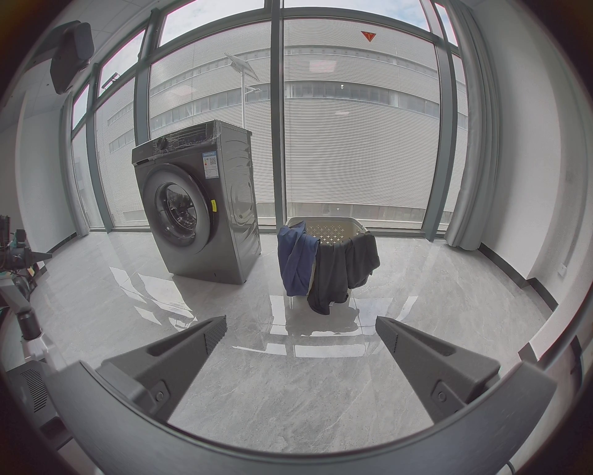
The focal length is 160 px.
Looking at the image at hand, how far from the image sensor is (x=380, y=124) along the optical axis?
107.5 cm

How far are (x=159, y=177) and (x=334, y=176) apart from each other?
4.052ft

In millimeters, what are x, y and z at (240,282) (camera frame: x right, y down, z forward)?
(-317, 259, 866)

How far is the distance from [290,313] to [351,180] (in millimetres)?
1162

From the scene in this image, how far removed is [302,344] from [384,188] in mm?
1386

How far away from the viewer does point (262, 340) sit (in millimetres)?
595

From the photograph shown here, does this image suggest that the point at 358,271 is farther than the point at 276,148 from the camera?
No

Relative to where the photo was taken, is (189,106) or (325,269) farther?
(189,106)

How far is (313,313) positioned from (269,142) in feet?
4.142

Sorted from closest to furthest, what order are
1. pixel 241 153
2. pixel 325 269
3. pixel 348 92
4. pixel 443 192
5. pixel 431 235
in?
pixel 325 269, pixel 241 153, pixel 348 92, pixel 443 192, pixel 431 235

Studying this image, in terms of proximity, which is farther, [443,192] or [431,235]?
[431,235]

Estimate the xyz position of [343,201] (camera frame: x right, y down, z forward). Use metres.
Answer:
(0.421, -0.317, 1.413)

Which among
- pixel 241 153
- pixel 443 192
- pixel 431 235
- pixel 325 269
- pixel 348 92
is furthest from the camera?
pixel 431 235

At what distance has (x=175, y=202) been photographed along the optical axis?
0.752m

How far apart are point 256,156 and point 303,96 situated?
2.088 feet

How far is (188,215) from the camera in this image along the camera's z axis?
779mm

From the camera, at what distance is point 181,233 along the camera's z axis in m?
0.766

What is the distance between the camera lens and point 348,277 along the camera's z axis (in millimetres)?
682

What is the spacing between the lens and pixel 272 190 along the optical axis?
1380 mm

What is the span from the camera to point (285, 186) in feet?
4.510

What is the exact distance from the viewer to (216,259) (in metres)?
0.800

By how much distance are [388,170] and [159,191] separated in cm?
165.9

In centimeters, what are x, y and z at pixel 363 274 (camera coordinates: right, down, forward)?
(29.6, 16.8, 67.9)
